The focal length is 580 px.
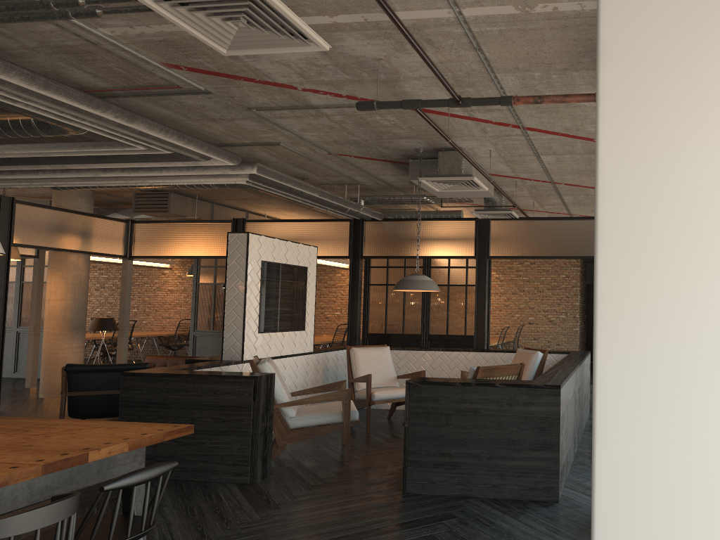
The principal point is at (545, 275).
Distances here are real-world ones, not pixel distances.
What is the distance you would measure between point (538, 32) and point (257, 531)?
3511 mm

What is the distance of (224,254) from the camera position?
923 centimetres

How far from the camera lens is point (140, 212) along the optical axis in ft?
28.7

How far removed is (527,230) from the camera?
860cm

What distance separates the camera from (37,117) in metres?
4.37

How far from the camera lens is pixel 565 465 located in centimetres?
460

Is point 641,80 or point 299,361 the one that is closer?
point 641,80

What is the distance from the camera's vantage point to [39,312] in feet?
31.6

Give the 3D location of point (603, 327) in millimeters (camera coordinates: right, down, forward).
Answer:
(82, 73, 828)

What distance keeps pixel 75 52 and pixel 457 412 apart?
365 centimetres

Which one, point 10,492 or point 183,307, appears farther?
point 183,307

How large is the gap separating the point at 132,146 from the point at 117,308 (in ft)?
40.2

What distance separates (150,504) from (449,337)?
23.8ft

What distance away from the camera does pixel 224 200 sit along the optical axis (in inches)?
376

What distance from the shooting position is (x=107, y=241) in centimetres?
909

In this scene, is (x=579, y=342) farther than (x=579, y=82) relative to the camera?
Yes

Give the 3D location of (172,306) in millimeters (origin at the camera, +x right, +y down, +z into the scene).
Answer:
(-9279, 754, 14559)

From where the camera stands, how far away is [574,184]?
8057mm

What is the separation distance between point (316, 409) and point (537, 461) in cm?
237

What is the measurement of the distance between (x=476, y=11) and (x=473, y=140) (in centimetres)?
262

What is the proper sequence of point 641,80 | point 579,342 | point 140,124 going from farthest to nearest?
point 579,342, point 140,124, point 641,80

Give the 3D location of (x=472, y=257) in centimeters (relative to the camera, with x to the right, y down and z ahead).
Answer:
(-108, -27, 866)

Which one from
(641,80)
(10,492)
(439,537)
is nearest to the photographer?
(641,80)
